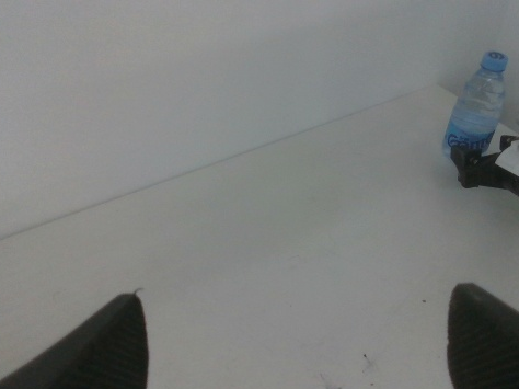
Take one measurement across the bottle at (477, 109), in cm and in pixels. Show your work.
True size ≈ 13.3 cm
Opposite edges: (464, 145), (499, 52)
Size in the image = √((499 − 464)² + (145 − 52)²) = 99 px
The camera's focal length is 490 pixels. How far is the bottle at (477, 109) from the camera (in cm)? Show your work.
Depth = focal length × true size ÷ size in the image = 490 × 13.3 ÷ 99 = 65.8 cm
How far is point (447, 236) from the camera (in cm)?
64.1
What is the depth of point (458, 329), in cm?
11.2
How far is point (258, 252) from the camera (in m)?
0.614
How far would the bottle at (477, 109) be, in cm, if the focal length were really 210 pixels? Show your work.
Depth = focal length × true size ÷ size in the image = 210 × 13.3 ÷ 99 = 28.2 cm
